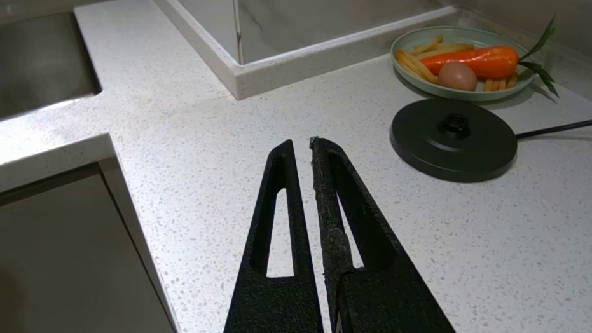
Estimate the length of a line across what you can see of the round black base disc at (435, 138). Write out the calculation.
Actual size ≈ 13.6 cm
Edge pixels: (390, 132), (516, 149)
Size in the image = √((516 − 390)² + (149 − 132)²) = 127 px
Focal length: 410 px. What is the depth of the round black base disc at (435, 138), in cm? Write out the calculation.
Distance = focal length × actual size ÷ size in the image = 410 × 13.6 ÷ 127 = 43.9 cm
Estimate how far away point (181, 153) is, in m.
0.49
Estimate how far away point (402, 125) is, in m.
0.48
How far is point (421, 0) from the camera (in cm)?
62.9
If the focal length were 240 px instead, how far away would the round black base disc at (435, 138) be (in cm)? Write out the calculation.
Distance = focal length × actual size ÷ size in the image = 240 × 13.6 ÷ 127 = 25.7 cm
